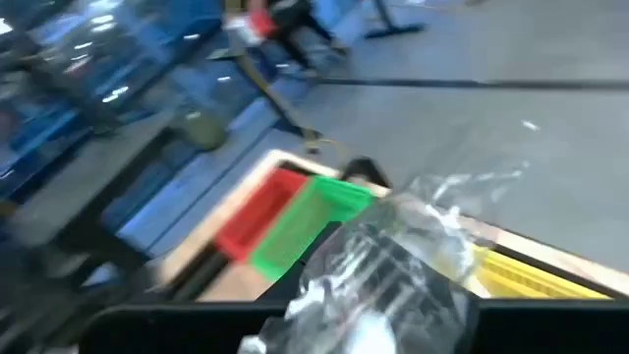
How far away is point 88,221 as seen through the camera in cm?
75.1

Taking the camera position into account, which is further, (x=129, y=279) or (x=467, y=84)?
(x=467, y=84)

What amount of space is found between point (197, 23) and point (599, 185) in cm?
347.1

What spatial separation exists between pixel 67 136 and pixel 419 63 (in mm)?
3173

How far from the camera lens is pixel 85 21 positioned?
111.22 inches

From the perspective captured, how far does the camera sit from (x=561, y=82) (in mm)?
1532

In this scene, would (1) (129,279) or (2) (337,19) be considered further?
(2) (337,19)

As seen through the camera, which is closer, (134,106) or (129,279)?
(129,279)

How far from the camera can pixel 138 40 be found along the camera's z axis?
3.039 metres

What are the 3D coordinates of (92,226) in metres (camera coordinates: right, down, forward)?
(-0.548, 0.120, 0.758)

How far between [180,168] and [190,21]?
4.972 feet

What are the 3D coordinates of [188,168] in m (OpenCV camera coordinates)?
(-1.418, -0.091, 3.409)

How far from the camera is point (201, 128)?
10.410 ft

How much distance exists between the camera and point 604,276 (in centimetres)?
25.3

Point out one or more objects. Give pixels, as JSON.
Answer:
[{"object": "clear-wrapped toothbrush", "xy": [393, 258]}]

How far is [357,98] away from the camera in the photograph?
2.520 m

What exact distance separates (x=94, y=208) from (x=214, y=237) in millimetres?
393

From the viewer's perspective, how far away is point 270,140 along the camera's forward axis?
9.258ft
